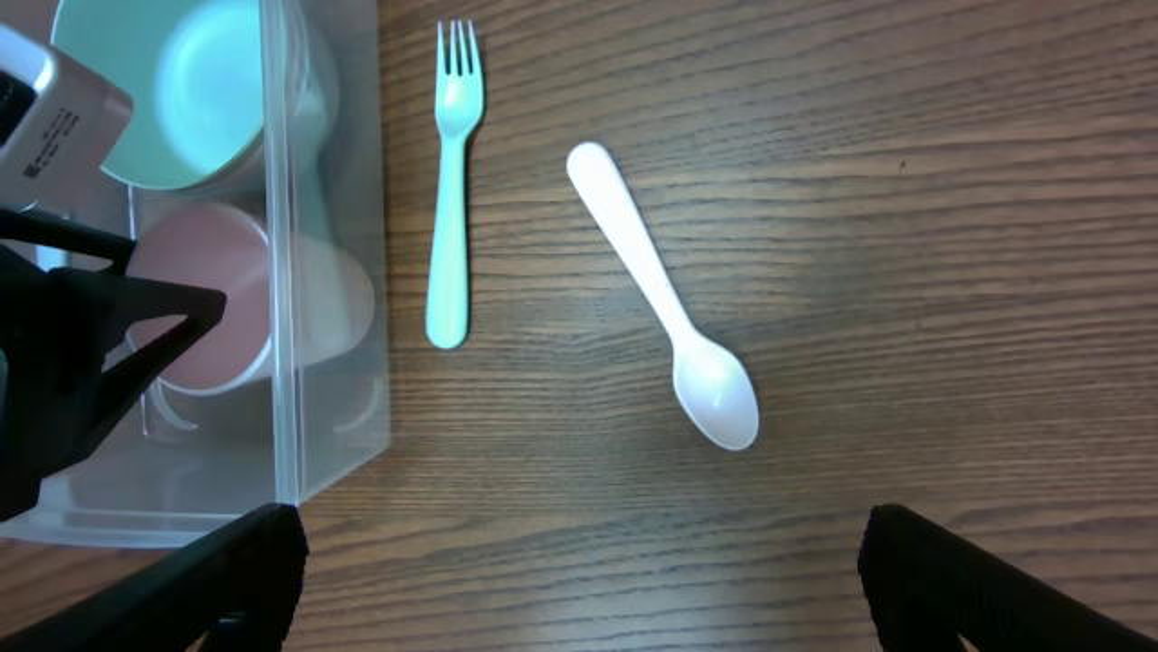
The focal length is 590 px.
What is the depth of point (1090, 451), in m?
0.248
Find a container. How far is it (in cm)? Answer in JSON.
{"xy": [207, 455], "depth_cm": 32.8}
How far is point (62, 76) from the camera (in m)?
0.150
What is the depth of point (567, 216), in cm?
29.0
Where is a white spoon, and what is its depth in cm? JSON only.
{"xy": [710, 377], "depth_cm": 26.8}
